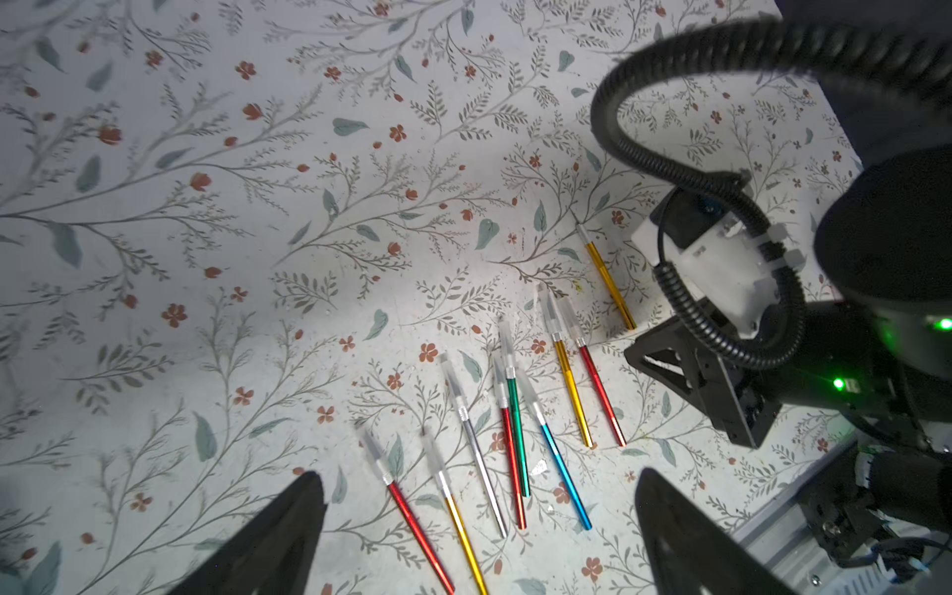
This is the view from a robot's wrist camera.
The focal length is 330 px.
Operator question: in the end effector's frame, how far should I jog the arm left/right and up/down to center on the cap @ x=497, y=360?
right by 2.1 centimeters, then down by 9.6 centimeters
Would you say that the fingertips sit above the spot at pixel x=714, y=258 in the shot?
no
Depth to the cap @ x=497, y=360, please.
30.2 centimeters
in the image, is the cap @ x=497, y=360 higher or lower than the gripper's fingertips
higher
